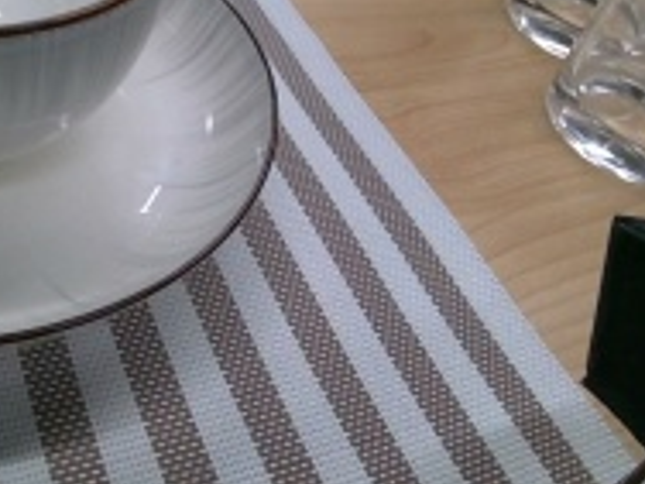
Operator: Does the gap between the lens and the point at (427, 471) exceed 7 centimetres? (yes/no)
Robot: yes
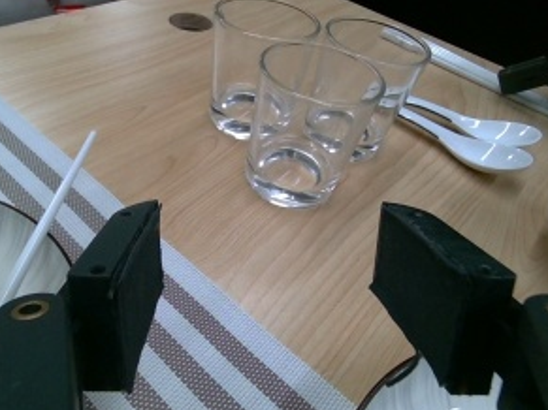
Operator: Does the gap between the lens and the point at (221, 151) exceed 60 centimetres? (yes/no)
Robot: no
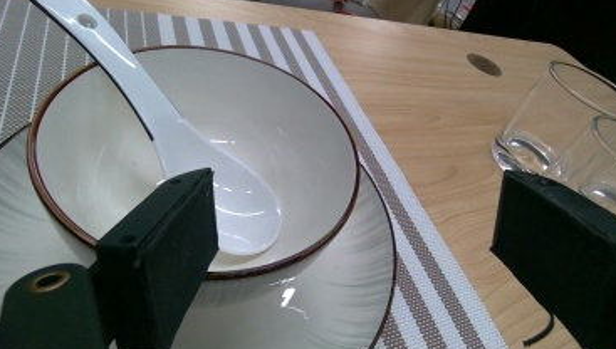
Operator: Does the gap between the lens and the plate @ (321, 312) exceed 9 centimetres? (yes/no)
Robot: yes
